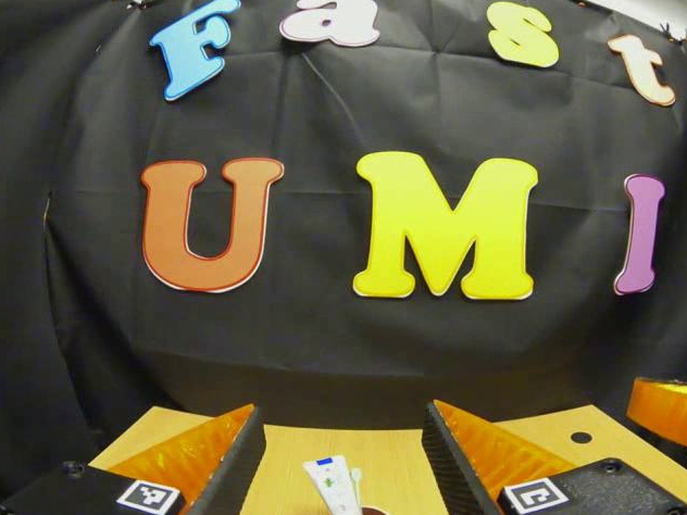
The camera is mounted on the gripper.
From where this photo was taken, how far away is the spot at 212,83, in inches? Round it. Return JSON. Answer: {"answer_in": 26}
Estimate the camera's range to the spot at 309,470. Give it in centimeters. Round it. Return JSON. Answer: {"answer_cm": 33}
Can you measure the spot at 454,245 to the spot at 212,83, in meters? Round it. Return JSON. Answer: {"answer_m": 0.66}
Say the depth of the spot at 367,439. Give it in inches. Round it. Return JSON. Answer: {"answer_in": 23}
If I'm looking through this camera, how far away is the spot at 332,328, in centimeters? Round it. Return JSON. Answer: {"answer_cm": 61}
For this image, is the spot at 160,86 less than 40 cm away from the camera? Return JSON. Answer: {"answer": false}
